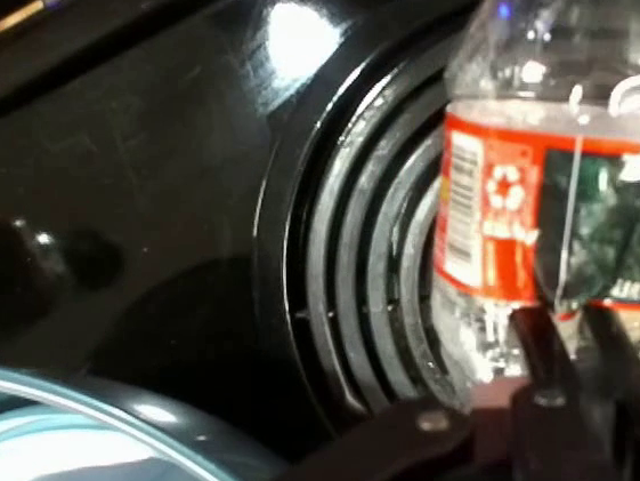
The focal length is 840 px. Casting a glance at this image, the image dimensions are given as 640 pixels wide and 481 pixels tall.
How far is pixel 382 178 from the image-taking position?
0.301 meters

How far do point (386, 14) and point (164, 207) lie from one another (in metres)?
0.113

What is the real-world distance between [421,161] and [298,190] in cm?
4.9

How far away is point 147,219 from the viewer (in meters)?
0.340

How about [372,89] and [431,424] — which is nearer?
[431,424]

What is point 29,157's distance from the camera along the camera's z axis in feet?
1.157

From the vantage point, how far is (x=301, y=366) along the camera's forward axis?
32.4 cm

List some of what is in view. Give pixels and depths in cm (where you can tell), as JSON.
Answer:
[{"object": "glossy black stove", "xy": [176, 138], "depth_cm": 33.3}, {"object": "red-labelled clear plastic bottle", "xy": [588, 207]}]

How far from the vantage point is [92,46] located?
1.100ft

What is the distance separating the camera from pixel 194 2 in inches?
12.75

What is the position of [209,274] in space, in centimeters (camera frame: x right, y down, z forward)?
(-4.2, 1.4, 33.4)

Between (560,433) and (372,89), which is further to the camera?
(372,89)

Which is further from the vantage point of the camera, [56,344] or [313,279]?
[56,344]

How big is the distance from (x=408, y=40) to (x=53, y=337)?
0.188 metres

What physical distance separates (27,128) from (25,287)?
64 millimetres

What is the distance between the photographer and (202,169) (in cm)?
33.1

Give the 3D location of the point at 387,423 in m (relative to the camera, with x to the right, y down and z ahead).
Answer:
(0.010, 0.026, 0.119)

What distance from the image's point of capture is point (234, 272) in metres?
0.331
